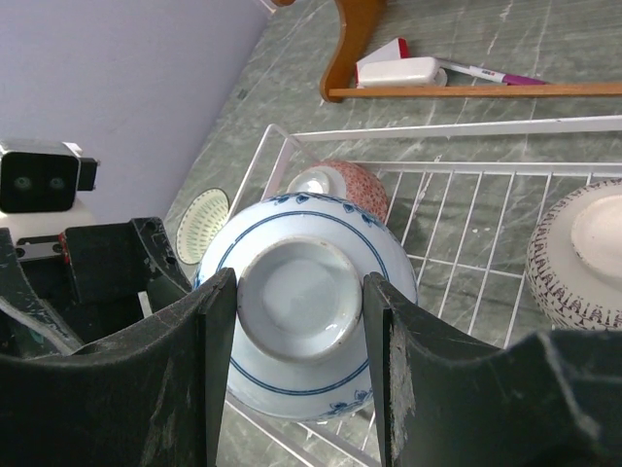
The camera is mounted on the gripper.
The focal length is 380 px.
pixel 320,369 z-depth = 15 cm.
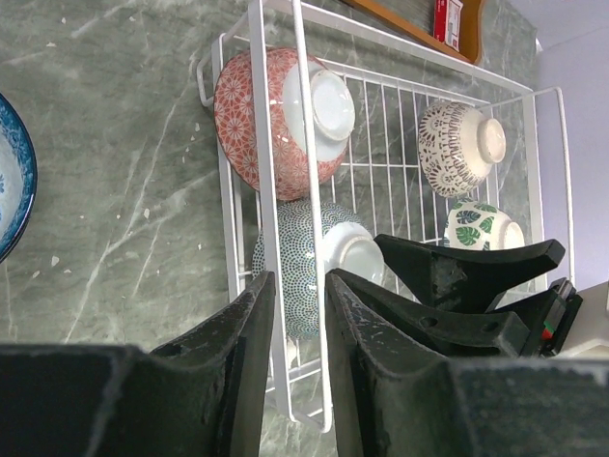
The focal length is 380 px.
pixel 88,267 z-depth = 26 cm.
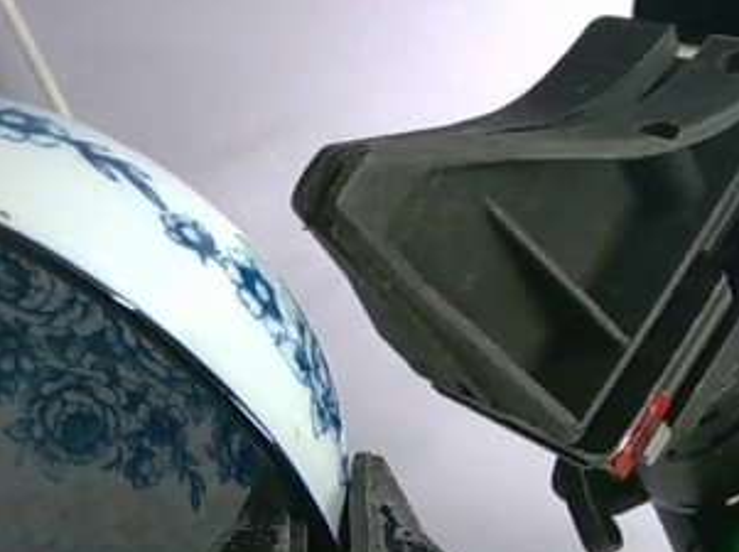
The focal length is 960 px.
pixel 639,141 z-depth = 20 cm.
